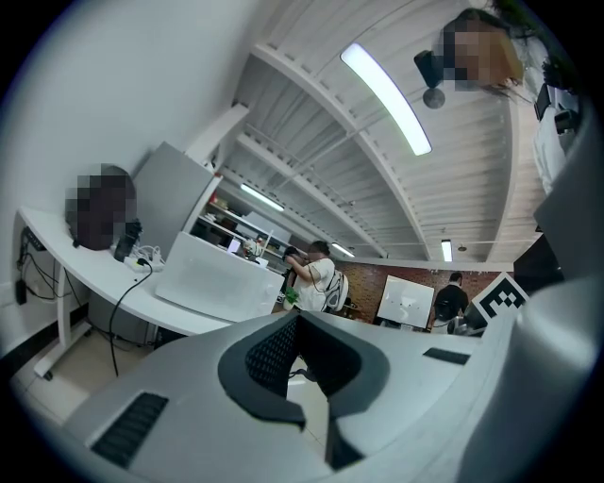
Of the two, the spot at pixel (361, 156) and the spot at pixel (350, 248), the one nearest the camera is the spot at pixel (361, 156).
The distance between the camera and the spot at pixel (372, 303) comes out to 4.35 m.
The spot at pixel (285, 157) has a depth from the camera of 2.43 m.
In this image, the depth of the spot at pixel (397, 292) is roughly 2.51 m.
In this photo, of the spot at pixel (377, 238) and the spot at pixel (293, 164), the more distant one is the spot at pixel (377, 238).
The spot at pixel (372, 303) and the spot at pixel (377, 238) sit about 2.25 m from each other.
